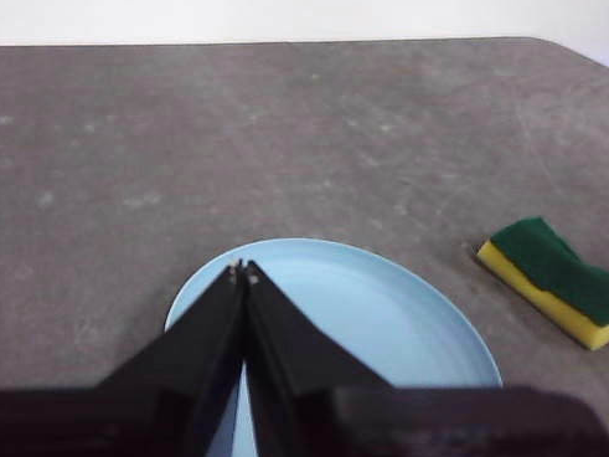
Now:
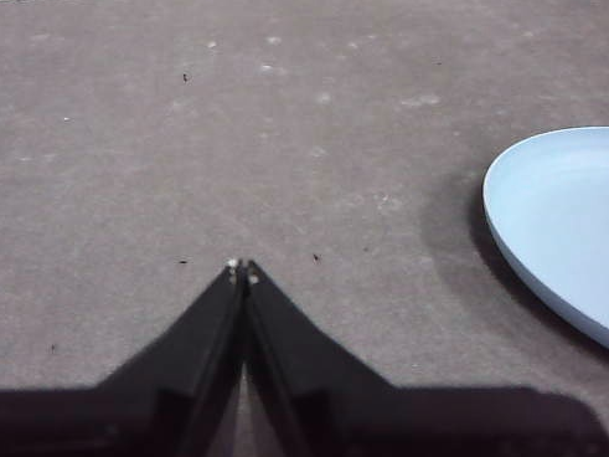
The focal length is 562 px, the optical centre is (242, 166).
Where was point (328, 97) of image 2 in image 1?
[50, 198]
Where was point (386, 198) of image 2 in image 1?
[86, 327]
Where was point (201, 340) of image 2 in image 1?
on the gripper
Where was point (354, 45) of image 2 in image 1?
[90, 128]
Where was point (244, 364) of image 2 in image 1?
on the gripper
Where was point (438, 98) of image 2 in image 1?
[160, 196]
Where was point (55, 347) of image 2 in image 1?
out of view
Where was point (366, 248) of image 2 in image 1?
hidden
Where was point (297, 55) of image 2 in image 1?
[27, 141]
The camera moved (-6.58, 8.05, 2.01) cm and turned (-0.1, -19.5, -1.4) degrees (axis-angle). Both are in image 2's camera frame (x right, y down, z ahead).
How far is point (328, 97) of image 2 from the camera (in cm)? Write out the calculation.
In image 1: (50, 198)
Lens distortion: small
Corrected for the turn = (50, 198) rotated by (0.1, 19.5, 1.4) degrees = (248, 193)
Disparity in y = 193 - 97 = 96 px
Pixels from centre = 193 - 166 = 27 px
Depth = (focal length * move down - pixels from centre * move ahead) / disparity = (562 * 8.05 - 27 * 2.01) / 96 = (4524.1 - 54.27) / 96 = 4469.83 / 96 = 46.6 cm
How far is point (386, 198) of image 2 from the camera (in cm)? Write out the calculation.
In image 1: (86, 327)
Lens distortion: small
Corrected for the turn = (86, 327) rotated by (0.1, 19.5, 1.4) degrees = (277, 319)
Disparity in y = 319 - 198 = 121 px
Pixels from centre = 319 - 166 = 153 px
Depth = (focal length * move down - pixels from centre * move ahead) / disparity = (562 * 8.05 - 153 * 2.01) / 121 = (4524.1 - 307.53) / 121 = 4216.57 / 121 = 34.8 cm
